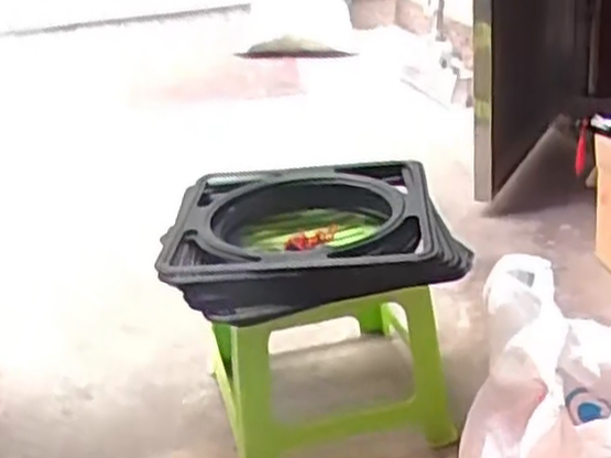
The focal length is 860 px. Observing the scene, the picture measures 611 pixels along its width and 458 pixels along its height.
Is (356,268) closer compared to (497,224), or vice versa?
(356,268)

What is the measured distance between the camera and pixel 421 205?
1027 millimetres

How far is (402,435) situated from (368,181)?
340 millimetres

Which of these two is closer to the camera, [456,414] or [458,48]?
[456,414]

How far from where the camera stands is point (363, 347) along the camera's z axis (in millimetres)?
1354

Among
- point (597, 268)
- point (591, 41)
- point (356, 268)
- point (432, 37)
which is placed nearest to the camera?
point (356, 268)

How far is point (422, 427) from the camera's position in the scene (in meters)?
1.128

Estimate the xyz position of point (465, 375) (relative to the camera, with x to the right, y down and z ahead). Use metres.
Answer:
(0.241, 0.222, 1.290)

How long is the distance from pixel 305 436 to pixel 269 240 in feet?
0.922

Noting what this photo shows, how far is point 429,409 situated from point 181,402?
0.399 m

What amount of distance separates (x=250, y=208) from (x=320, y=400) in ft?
1.023

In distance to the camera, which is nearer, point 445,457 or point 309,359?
point 445,457

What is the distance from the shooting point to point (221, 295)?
96.0 cm

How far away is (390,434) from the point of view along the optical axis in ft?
3.701

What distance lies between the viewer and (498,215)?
1684 mm

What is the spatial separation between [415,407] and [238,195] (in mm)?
384

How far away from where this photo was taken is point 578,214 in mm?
1612

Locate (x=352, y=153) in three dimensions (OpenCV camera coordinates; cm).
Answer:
(14.6, -23.2, 264.4)

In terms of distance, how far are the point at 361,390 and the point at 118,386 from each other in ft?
1.270

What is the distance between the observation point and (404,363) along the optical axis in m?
1.286

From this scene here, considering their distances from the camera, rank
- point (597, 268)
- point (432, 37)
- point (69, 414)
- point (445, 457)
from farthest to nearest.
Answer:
1. point (432, 37)
2. point (597, 268)
3. point (69, 414)
4. point (445, 457)

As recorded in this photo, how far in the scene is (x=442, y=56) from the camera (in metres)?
2.150

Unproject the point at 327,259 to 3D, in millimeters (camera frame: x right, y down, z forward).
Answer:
(24, 33, 940)
